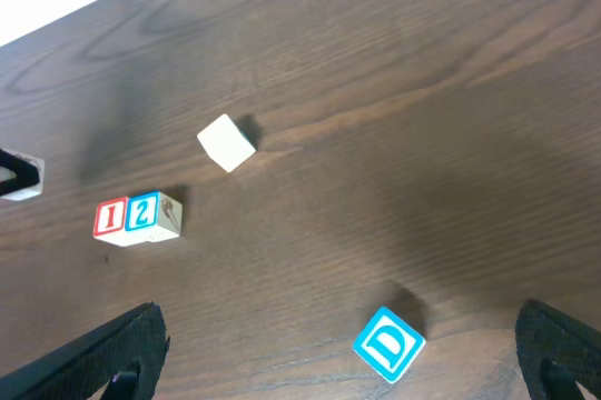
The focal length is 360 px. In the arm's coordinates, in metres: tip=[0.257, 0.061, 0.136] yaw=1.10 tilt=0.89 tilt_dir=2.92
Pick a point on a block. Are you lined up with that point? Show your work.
Block: pixel (388, 345)
Where the gripper would land if it went straight down: (396, 346)
Error right in the picture: about -0.004 m
Error up in the picture: about 0.000 m
Picture right, in the arm's axes = (cos(yaw), sin(yaw)) = (cos(1.10), sin(1.10)) = (0.454, 0.891)
Picture up, in the arm's axes = (-sin(yaw), cos(yaw)) = (-0.891, 0.454)
Move = error right * picture right + error up * picture up = -0.004 * (0.454, 0.891) + 0.000 * (-0.891, 0.454) = (-0.002, -0.004) m
Goal = tip + move = (0.257, 0.061) + (-0.002, -0.004) = (0.255, 0.057) m
Length of the move = sqrt((-0.002)^2 + (-0.004)^2) = 0.004 m
Lined up (within 0.02 m)? 0.004 < 0.02, so yes
